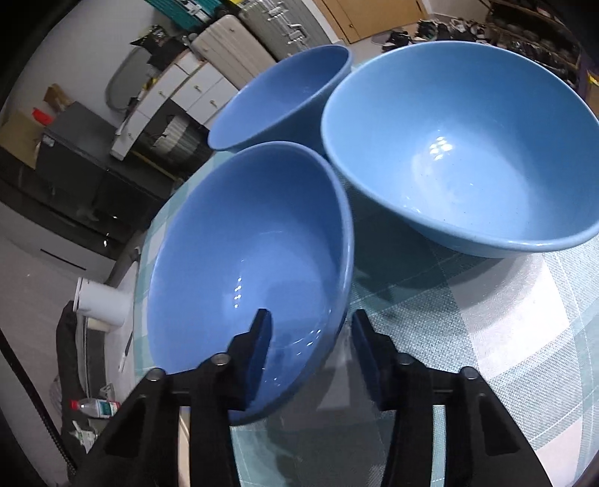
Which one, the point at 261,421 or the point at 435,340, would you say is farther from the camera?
the point at 261,421

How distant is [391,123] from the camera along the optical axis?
138 millimetres

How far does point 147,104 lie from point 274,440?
1.699m

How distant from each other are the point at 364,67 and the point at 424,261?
0.134 meters

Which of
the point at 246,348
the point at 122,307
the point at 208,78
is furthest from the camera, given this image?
the point at 208,78

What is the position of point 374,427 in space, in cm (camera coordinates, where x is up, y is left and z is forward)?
(-11.0, -4.2, 11.8)

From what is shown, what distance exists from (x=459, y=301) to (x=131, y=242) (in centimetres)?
266.2

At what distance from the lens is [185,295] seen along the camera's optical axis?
0.162 m

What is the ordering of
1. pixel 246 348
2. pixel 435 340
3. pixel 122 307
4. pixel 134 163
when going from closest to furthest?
pixel 246 348
pixel 435 340
pixel 122 307
pixel 134 163

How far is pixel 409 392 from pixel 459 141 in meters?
0.181

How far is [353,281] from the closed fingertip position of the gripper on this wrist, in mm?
50

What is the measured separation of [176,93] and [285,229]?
4.977 ft

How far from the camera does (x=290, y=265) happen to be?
164 millimetres

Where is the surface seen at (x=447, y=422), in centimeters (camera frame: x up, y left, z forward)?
(-6.1, -5.1, 5.8)

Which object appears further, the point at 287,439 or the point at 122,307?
the point at 122,307

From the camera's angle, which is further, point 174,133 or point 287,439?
point 174,133

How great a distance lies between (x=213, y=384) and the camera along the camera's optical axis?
0.064 metres

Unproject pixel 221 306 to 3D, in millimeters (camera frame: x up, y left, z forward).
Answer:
(-37, 71, 173)

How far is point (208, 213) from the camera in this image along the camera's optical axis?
166mm

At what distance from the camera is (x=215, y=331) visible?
161mm

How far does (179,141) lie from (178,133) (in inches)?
2.26

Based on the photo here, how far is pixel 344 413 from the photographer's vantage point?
0.131 m

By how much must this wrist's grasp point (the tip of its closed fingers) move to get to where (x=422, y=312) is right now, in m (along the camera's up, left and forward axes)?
(0.003, -0.070, 0.002)

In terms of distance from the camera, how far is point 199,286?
17.0cm

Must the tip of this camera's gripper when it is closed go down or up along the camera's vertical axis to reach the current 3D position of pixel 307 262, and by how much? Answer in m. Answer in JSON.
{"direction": "up", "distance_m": 0.035}

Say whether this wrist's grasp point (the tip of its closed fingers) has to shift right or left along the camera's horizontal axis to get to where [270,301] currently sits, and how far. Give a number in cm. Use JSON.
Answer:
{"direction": "left", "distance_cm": 2.9}

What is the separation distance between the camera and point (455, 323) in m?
0.117
